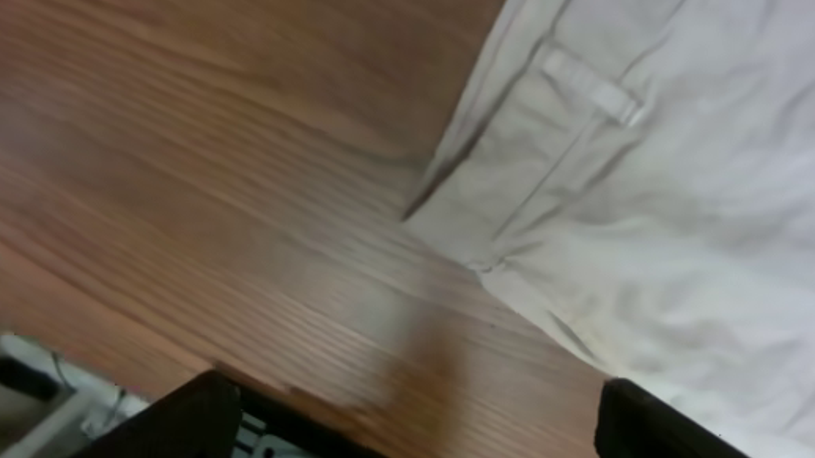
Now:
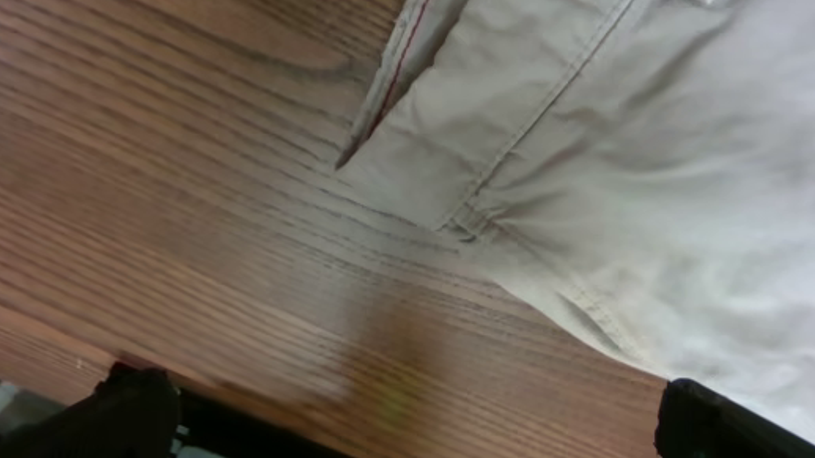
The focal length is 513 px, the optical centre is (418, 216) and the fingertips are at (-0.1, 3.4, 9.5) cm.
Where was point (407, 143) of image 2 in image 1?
[450, 206]
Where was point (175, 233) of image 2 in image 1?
[277, 267]
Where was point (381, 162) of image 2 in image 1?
[433, 218]
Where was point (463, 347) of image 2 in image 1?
[481, 359]
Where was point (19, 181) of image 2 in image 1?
[172, 226]
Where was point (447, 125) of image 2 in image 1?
[476, 195]
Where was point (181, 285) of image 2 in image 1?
[275, 307]
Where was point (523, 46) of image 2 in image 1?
[522, 149]
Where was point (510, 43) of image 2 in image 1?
[515, 147]
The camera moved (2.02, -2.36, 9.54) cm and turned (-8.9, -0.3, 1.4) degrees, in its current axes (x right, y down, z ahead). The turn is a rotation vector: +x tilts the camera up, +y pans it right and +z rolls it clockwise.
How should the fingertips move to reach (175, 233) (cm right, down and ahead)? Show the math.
Match in image 1: (277, 267)
Lens distortion: small
With the camera's turn undone = (277, 267) rotated by (8.9, 0.3, -1.4) degrees = (281, 190)
Shift in x = 281 - 175 = 106 px
Pixels from centre = 281 - 418 = -137 px
Depth = (focal length * move right - pixels from centre * move ahead) / shift = (513 * 2.02 - (-137) * 9.54) / 106 = (1036.26 - (-1306.98)) / 106 = 2343.24 / 106 = 22.1 cm
Right of the camera = (x - centre x) * depth / focal length = (175 - 418) * 22.1 / 513 = -10.5 cm
Down from the camera = (y - centre y) * depth / focal length = (233 - 216) * 22.1 / 513 = 0.7 cm
Offset = (right, down, depth) - fingertips = (-10.5, 0.7, 22.1) - (-0.1, 3.4, 9.5) = (-10.4, -2.7, 12.6) cm
If I closed now, would that point be between the fingertips? no
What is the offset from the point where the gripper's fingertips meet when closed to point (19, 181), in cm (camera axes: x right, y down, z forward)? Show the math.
Match in image 1: (172, 226)
Lens distortion: small
With the camera's turn undone = (172, 226) rotated by (8.9, 0.3, -1.4) degrees = (173, 152)
Shift in x = 173 - 19 = 154 px
Pixels from centre = 173 - 418 = -245 px
Depth = (focal length * move right - pixels from centre * move ahead) / shift = (513 * 2.02 - (-245) * 9.54) / 154 = (1036.26 - (-2337.3)) / 154 = 3373.56 / 154 = 21.9 cm
Right of the camera: about -17.3 cm
Down from the camera: about -1.5 cm
Offset = (right, down, depth) - fingertips = (-17.3, -1.5, 21.9) - (-0.1, 3.4, 9.5) = (-17.2, -4.9, 12.4) cm
If I closed now, would that point be between the fingertips? no
